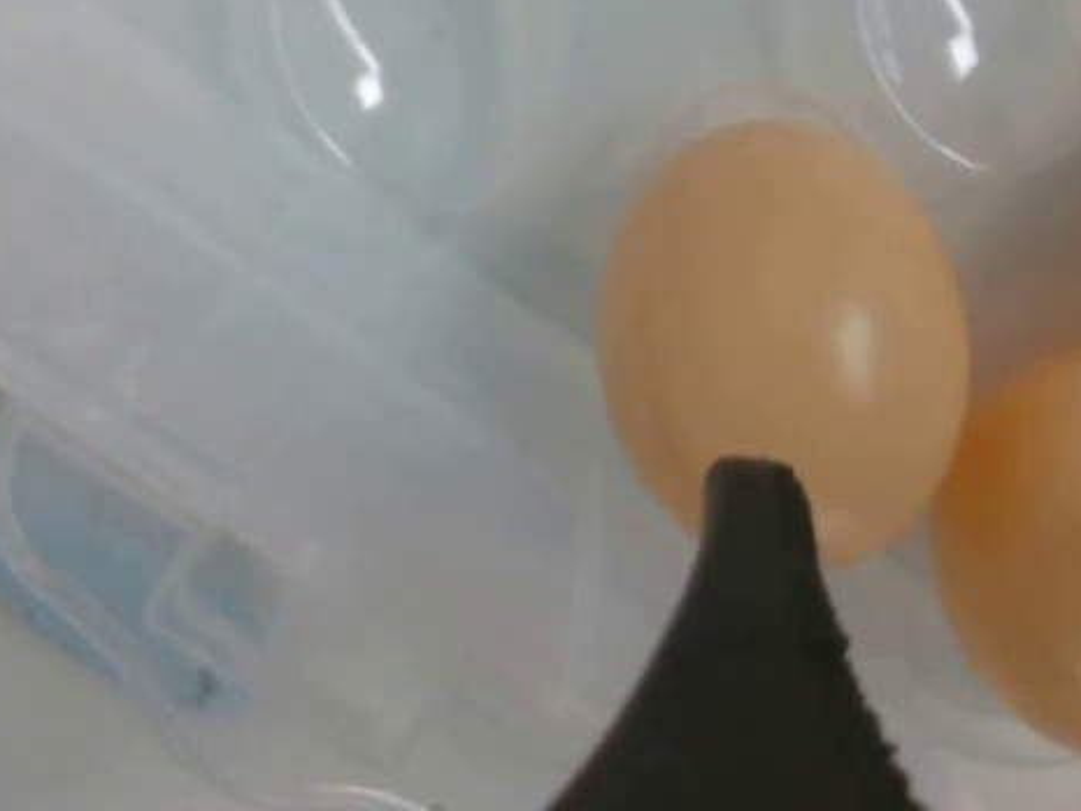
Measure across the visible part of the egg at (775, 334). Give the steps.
Physical size: about 4.4 cm
Edges: (602, 292), (968, 381)
Apparent size = sqrt((968 - 602)^2 + (381 - 292)^2) = 377 px
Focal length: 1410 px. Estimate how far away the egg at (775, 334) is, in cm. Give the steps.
Depth = focal length * physical size / apparent size = 1410 * 4.4 / 377 = 16.5 cm
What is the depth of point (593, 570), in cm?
21.7
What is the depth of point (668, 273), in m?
0.160
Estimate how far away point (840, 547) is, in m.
0.158
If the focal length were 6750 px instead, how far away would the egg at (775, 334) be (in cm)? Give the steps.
Depth = focal length * physical size / apparent size = 6750 * 4.4 / 377 = 78.8 cm
